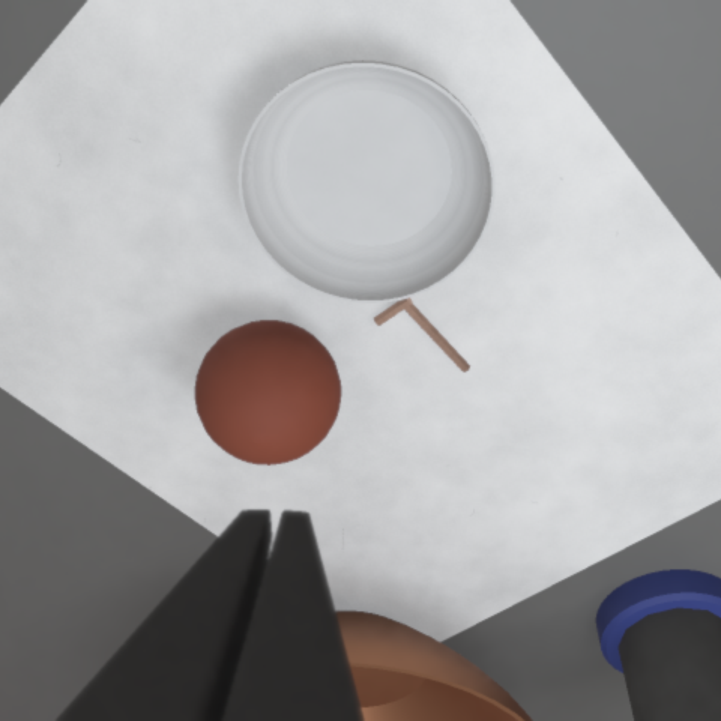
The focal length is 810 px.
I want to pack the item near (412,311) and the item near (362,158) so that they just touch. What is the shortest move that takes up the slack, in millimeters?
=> ~21mm
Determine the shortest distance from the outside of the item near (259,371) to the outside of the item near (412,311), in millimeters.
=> ~26mm
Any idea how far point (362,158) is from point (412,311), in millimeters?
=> ~79mm
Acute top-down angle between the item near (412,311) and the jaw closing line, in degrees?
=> ~50°
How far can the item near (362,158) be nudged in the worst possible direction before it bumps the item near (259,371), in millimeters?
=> ~23mm
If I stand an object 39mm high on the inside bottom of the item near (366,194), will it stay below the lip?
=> no
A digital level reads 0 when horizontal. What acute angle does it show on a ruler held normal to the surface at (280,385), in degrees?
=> ~42°
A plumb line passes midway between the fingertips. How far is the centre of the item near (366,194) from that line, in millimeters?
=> ~35mm
